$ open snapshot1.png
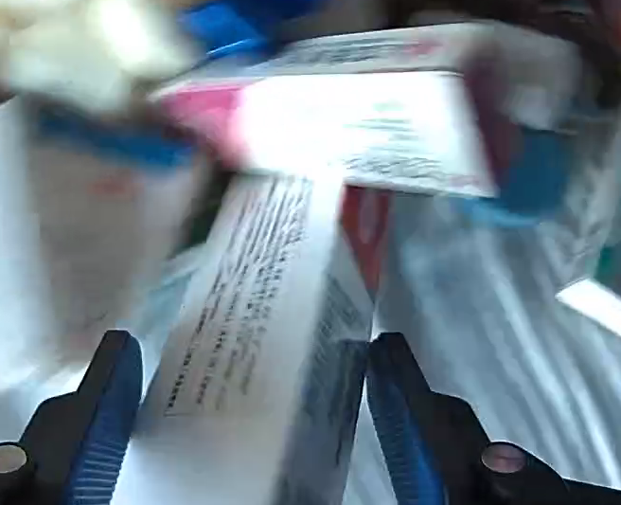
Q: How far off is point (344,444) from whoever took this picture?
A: 11.3 cm
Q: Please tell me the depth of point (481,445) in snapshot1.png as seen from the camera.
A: 8.4 cm
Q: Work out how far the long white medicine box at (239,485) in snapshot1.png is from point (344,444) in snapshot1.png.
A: 2.7 cm
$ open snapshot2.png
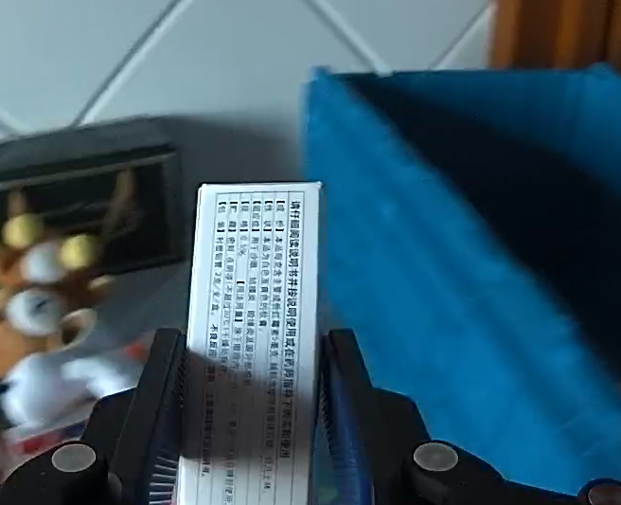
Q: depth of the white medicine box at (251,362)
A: 11.0 cm
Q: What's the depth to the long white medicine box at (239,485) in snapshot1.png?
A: 9.3 cm
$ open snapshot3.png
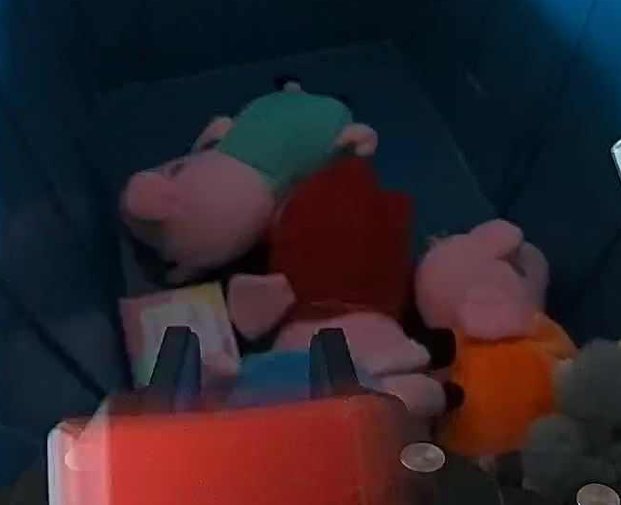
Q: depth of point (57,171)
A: 32.0 cm
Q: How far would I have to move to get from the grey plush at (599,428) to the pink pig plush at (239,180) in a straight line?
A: 27.3 cm
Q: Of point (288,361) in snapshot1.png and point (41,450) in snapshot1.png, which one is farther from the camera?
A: Point (288,361) in snapshot1.png
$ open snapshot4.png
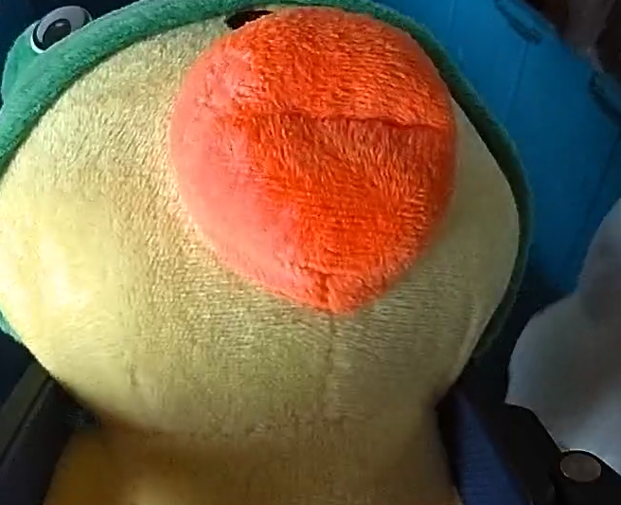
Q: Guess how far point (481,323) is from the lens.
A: 10.0 cm
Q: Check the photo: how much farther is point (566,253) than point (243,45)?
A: 27.5 cm
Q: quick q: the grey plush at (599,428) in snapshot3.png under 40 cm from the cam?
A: Yes
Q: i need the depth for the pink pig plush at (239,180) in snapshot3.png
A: 39.3 cm
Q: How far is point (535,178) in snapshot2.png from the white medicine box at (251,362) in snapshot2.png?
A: 70.9 cm
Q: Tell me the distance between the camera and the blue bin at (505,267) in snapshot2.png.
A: 30.4 cm
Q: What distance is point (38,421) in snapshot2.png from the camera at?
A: 44.3 cm
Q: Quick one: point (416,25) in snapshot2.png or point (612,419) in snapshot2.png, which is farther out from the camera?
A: Point (416,25) in snapshot2.png
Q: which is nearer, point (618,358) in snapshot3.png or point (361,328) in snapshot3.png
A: Point (618,358) in snapshot3.png
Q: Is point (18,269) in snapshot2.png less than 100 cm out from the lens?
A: Yes
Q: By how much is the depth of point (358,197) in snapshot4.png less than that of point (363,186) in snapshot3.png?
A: 30.9 cm
